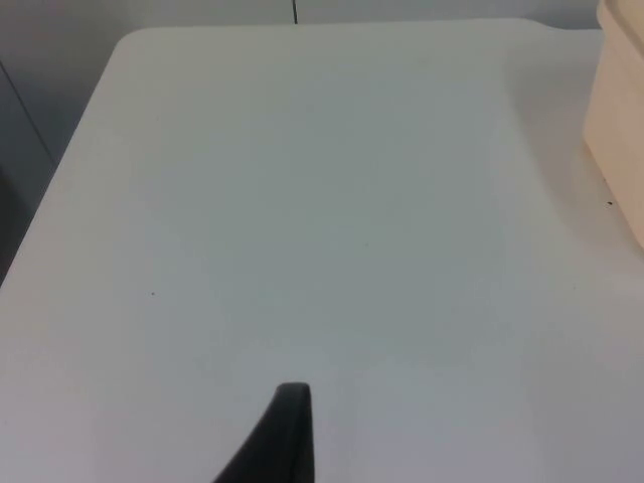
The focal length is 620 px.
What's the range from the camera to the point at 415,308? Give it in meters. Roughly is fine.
0.45
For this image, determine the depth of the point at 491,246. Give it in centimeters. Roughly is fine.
49
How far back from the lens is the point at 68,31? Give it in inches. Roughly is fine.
30
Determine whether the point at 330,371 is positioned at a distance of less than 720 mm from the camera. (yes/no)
Yes
